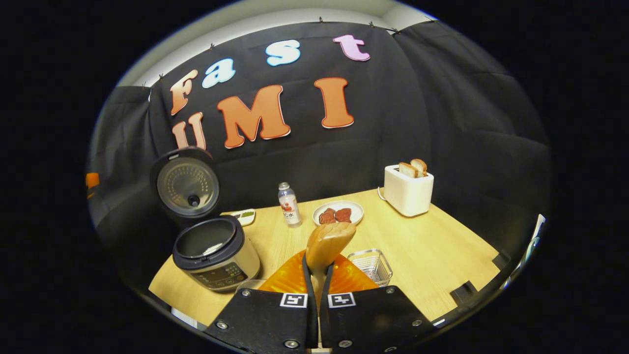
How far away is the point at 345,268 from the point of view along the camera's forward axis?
0.334 feet

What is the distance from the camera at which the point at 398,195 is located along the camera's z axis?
52.4cm

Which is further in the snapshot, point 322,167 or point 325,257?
point 322,167

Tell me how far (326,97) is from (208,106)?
660 millimetres

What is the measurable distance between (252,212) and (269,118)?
0.559 m

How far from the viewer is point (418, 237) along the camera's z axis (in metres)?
0.379

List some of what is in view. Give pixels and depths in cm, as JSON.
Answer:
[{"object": "white plate", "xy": [338, 212], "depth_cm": 63.3}, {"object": "white boxy toaster", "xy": [409, 189], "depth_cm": 45.6}, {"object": "pale wood-grain table", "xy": [432, 255], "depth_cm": 28.4}, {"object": "lid", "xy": [186, 184], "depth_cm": 34.6}, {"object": "wooden spoon", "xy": [328, 246], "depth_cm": 9.9}, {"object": "small plastic bottle", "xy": [289, 204], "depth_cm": 57.0}]

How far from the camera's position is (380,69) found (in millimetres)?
612

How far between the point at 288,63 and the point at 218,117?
49.8 centimetres

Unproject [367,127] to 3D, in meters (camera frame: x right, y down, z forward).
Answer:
(0.270, -0.311, 0.739)

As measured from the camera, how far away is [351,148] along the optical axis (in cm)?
77.7

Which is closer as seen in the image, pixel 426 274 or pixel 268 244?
pixel 426 274

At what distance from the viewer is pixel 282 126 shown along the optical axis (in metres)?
0.719

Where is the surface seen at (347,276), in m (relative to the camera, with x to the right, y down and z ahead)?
(0.022, 0.077, 0.090)

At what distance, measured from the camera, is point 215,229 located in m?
0.407

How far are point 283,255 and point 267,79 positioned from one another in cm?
88.7

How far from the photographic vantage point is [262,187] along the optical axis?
2.729ft
